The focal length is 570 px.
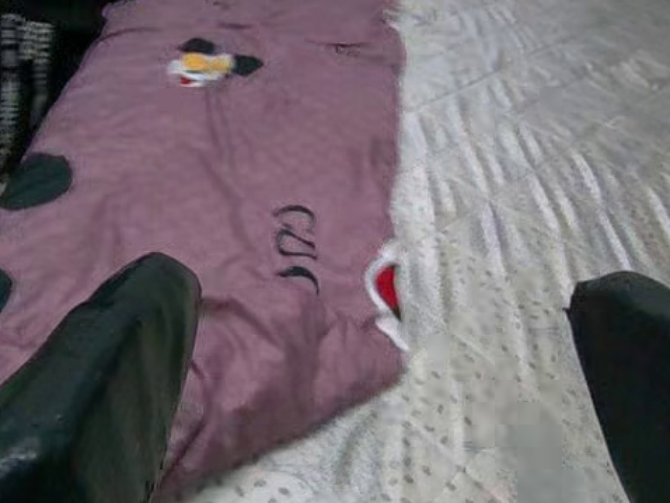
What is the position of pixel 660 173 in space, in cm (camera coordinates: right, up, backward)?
(44.1, 10.6, -77.5)

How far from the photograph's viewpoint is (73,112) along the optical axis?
27.99 inches

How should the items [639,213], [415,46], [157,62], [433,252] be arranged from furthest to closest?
1. [415,46]
2. [157,62]
3. [639,213]
4. [433,252]

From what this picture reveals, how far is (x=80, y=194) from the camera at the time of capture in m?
0.599

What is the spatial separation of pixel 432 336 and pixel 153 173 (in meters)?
0.349

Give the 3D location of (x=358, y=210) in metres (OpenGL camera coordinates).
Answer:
(0.024, 0.042, -0.603)

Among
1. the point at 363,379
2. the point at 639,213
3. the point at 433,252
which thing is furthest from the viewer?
the point at 639,213

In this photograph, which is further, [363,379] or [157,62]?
[157,62]

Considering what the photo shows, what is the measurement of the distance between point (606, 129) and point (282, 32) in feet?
1.671

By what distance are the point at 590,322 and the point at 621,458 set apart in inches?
0.88

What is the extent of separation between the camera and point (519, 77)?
0.931m

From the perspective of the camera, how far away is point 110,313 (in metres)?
0.075

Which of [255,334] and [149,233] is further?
[149,233]

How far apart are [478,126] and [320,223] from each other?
1.145 ft

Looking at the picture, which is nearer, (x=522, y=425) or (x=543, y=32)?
(x=522, y=425)

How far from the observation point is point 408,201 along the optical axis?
68.1 centimetres

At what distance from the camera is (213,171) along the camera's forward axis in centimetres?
63.8

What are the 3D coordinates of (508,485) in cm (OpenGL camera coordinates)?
(13.4, -18.2, -44.1)

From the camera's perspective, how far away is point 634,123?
0.863m

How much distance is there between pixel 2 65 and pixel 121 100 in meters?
0.540

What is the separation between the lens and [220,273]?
53.1 centimetres

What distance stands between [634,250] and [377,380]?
1.226 ft

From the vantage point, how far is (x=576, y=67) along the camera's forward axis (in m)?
0.978
